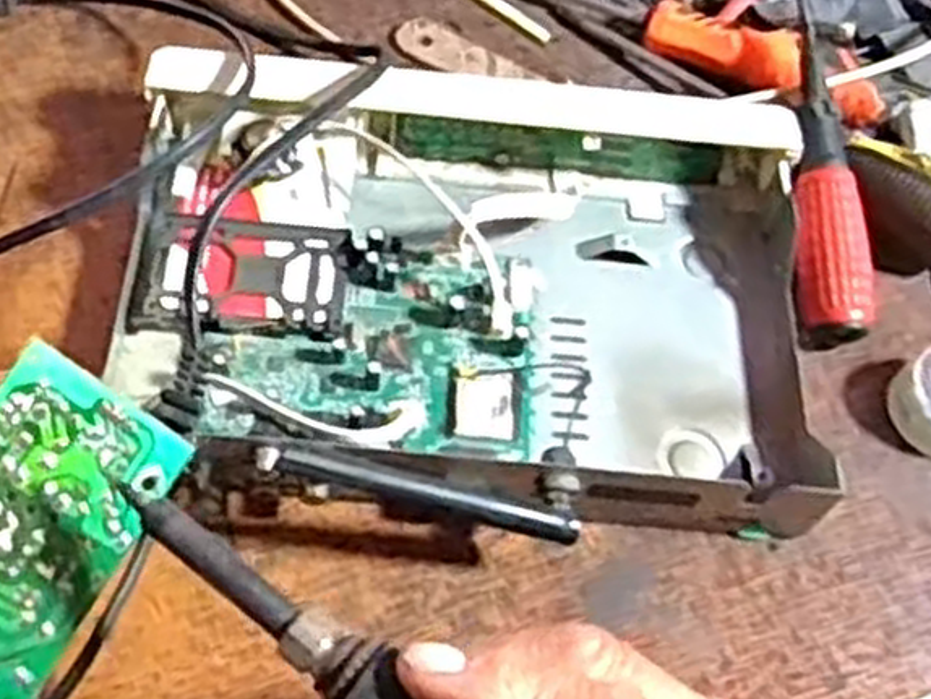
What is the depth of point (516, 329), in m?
0.372
